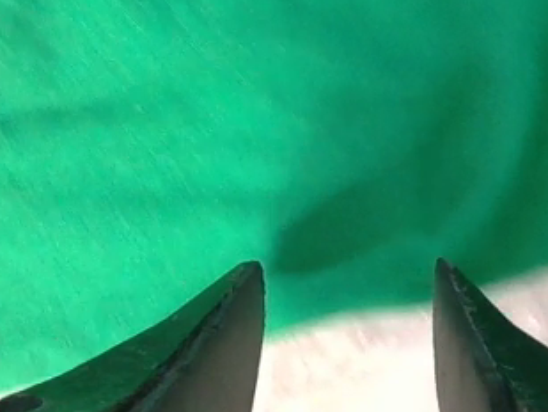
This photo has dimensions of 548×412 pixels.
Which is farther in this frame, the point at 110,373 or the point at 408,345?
the point at 408,345

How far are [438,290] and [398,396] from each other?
57mm

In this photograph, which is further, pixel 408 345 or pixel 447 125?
pixel 408 345

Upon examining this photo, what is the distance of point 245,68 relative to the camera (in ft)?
0.470

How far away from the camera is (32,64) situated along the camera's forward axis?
156 millimetres

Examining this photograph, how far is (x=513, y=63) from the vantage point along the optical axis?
12.7cm

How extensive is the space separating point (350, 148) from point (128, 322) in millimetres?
83

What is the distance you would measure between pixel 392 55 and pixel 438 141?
2.0 centimetres

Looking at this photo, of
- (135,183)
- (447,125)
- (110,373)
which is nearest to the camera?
(110,373)

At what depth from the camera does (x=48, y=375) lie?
212mm

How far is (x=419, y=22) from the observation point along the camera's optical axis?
128 millimetres

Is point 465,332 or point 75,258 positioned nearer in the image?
point 465,332

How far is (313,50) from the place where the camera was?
137 mm

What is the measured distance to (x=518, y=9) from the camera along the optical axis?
0.122 meters

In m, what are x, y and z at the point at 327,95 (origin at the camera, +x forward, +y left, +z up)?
(0.142, -0.011, 0.023)

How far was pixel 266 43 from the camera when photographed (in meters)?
0.139

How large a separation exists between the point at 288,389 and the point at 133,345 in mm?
96

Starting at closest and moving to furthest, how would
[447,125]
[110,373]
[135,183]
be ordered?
[110,373] < [447,125] < [135,183]

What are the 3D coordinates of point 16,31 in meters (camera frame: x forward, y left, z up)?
(0.152, 0.053, 0.036)

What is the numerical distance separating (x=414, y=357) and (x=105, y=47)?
0.103 metres

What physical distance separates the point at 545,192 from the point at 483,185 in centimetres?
1.3

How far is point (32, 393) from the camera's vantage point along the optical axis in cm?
8.8

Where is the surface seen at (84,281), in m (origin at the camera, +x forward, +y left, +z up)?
(0.188, 0.048, -0.019)
